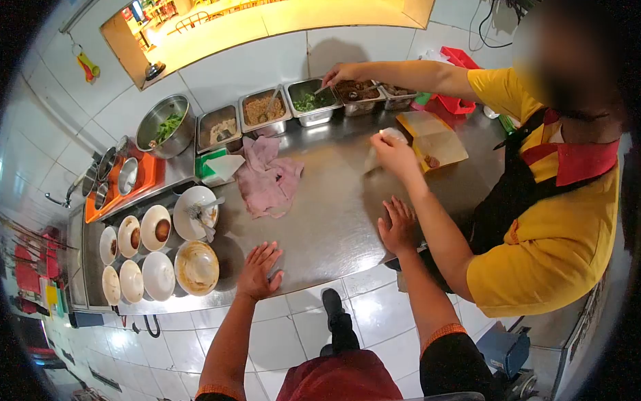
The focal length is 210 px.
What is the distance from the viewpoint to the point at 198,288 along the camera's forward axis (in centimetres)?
50.1

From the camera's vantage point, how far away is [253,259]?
21.26 inches

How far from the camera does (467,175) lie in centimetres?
61.0

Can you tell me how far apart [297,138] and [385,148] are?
0.378 metres

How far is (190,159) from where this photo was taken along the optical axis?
615mm

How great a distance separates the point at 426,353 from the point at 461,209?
1.483ft

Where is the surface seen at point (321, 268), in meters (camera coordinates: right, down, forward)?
(0.004, 0.186, 0.558)

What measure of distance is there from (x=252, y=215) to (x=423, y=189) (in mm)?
462

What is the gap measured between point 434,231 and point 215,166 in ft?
1.956

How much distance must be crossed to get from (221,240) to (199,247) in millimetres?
78

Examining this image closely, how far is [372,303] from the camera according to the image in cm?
128.8

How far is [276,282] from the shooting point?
1.706 ft

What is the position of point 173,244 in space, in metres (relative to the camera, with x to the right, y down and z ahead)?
(-0.482, 0.145, 0.562)

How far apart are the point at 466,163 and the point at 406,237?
0.409 m

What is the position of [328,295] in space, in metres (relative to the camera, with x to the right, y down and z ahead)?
(0.055, 0.621, 1.288)

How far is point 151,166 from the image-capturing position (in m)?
0.506

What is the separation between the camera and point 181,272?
1.635ft

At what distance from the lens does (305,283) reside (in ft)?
1.804
